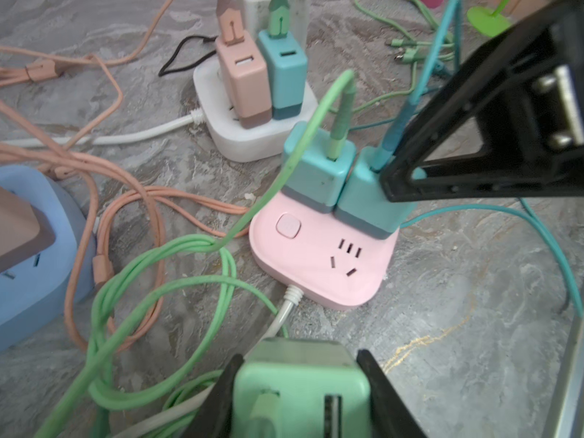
Next: the spot at pixel (565, 168) or the spot at pixel (200, 16), which is closer to the camera? Answer in a sentence.
Answer: The spot at pixel (565, 168) is closest.
Which is closer to where the photo was taken from, the spot at pixel (13, 187) or the spot at pixel (371, 406)? Tell me briefly.
Answer: Going with the spot at pixel (371, 406).
Find the depth of the spot at pixel (85, 49). (in centimetres) Tell me briefly.
Answer: 26.2 cm from the camera.
I want to know how far the spot at pixel (566, 365) is from the camera. (in centimetres) Tell me briefly.
Answer: Roughly 18.1 cm from the viewpoint.
